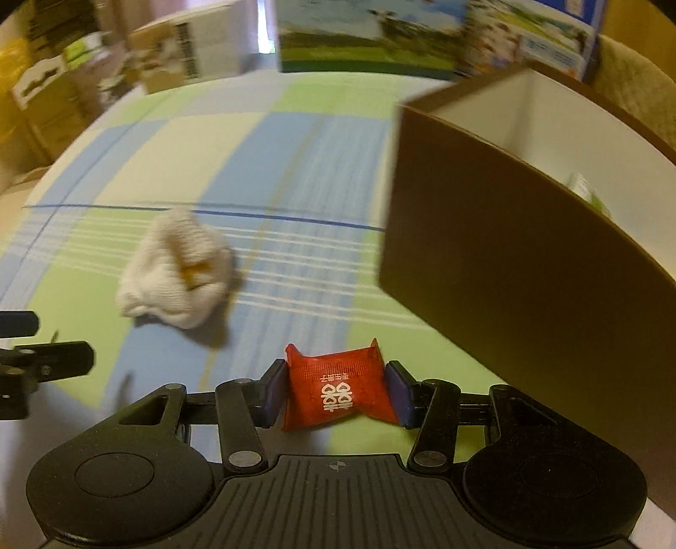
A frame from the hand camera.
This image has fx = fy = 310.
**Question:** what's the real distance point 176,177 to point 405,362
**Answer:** 10 inches

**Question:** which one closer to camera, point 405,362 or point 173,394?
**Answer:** point 173,394

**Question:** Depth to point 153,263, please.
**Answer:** 6 inches

